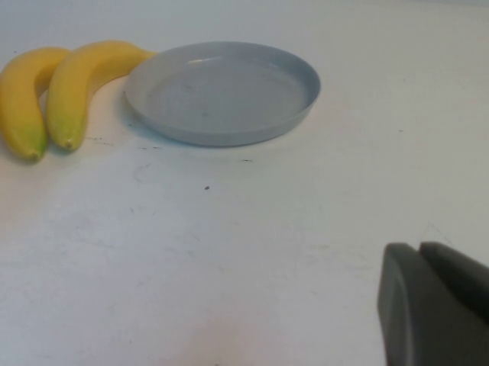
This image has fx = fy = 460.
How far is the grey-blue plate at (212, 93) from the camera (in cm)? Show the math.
True span ≈ 18.3 cm
Opposite edges: (126, 94), (318, 94)
Span in the image = 318 − 126 = 192 px
Distance = focal length × true span / span in the image = 460 × 18.3 / 192 = 43.8 cm
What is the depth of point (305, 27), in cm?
61.7
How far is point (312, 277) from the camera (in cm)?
29.5
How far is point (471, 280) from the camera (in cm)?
9.5
